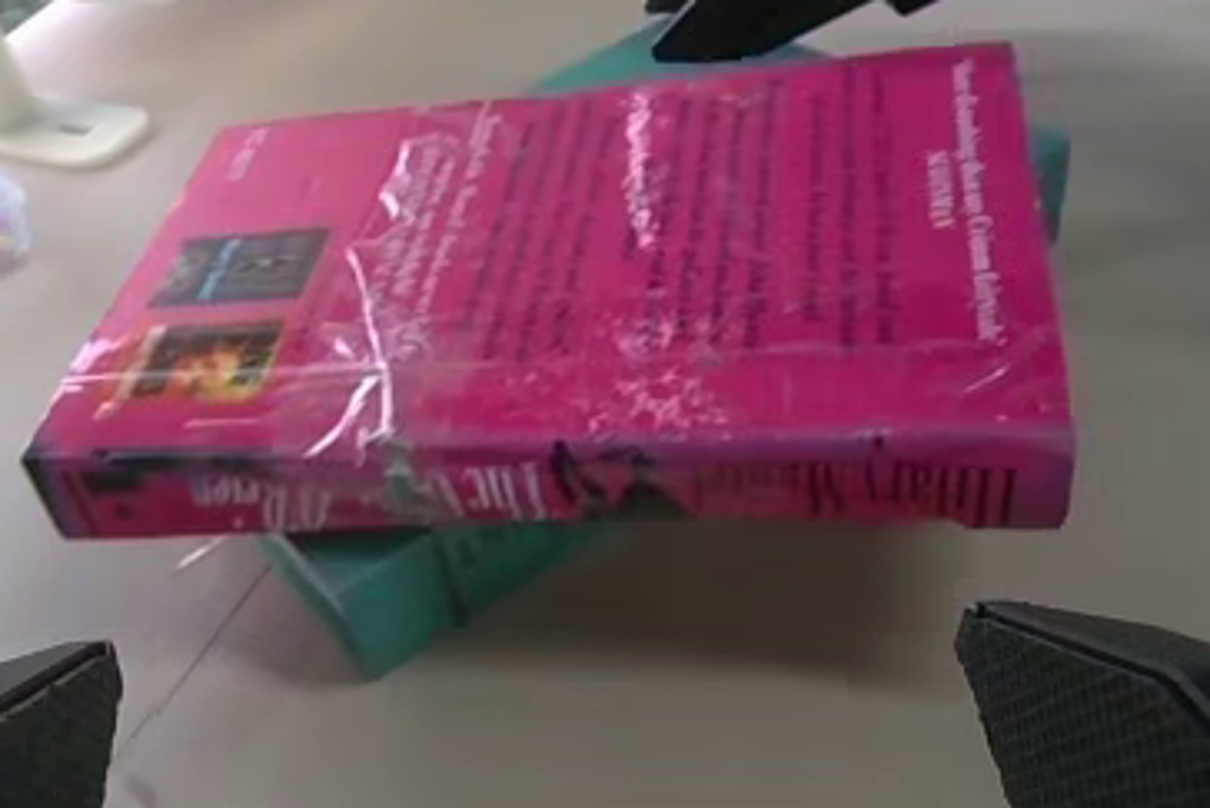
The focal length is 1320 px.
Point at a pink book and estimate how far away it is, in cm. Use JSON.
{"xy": [590, 280], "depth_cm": 29.6}
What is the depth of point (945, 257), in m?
0.27
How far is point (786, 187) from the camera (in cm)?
30.3
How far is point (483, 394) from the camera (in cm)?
27.8
